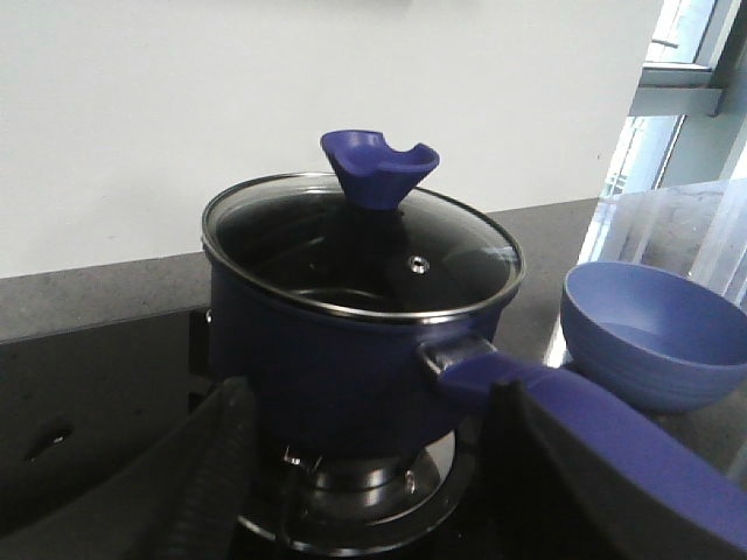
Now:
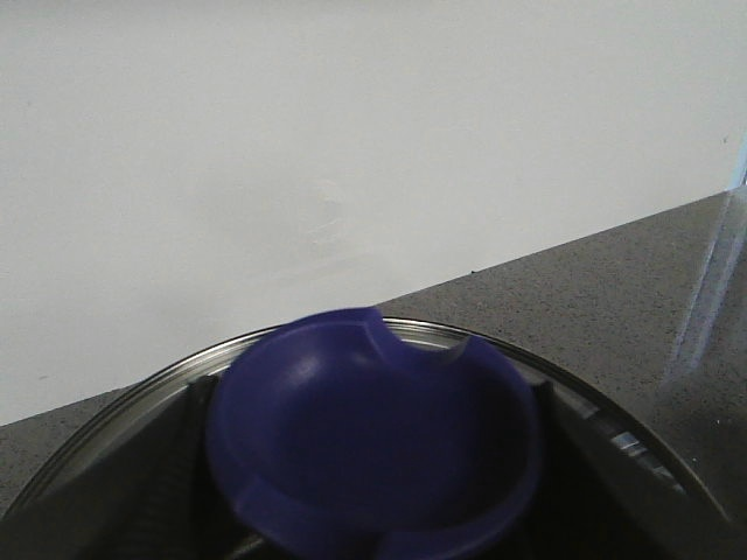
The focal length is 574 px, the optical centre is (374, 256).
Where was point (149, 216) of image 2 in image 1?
[202, 135]
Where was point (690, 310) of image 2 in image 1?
[556, 260]
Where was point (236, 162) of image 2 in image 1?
[262, 109]
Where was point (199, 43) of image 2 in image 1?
[252, 26]
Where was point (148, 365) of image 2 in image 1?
[180, 245]
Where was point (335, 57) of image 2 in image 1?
[335, 49]
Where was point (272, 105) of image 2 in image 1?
[291, 74]
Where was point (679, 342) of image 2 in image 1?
[544, 275]
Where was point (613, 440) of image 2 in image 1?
on the gripper
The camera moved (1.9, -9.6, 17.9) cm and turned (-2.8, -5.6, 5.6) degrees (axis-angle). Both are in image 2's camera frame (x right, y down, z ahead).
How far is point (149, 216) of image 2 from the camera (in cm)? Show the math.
Match in image 1: (202, 135)
Lens distortion: small
With the camera's turn undone = (202, 135) rotated by (2.8, 5.6, -5.6) degrees = (248, 123)
Disparity in x = 248 - 149 = 99 px
Pixels from centre = 248 - 374 = -126 px
Depth = (focal length * move right - pixels from centre * move ahead) / disparity = (574 * 1.9 - (-126) * 17.9) / 99 = (1090.6 - (-2255.4)) / 99 = 3346 / 99 = 33.8 cm
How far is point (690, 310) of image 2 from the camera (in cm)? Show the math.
Match in image 1: (556, 260)
Lens distortion: small
With the camera's turn undone = (556, 260) rotated by (2.8, 5.6, -5.6) degrees = (618, 210)
Disparity in y = 210 - 310 = -100 px
Pixels from centre = 210 - 256 = -46 px
Depth = (focal length * move down - pixels from centre * move ahead) / disparity = (574 * (-9.6) - (-46) * 17.9) / (-100) = (-5510.4 - (-823.4)) / (-100) = -4687 / (-100) = 46.9 cm
